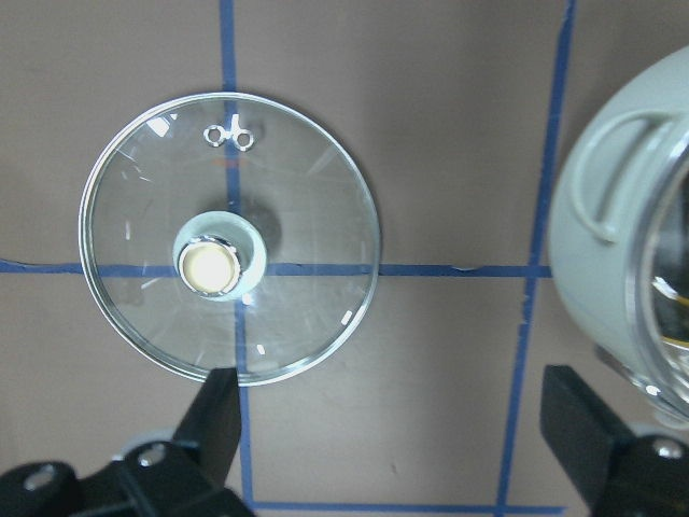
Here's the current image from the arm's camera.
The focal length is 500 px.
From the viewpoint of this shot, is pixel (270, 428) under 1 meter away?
yep
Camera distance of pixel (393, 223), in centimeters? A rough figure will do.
38 centimeters
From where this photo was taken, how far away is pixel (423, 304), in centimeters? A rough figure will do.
40 centimeters
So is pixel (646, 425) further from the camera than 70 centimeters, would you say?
nope
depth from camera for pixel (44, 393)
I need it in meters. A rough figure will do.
0.42 meters
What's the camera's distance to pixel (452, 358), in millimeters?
414 millimeters
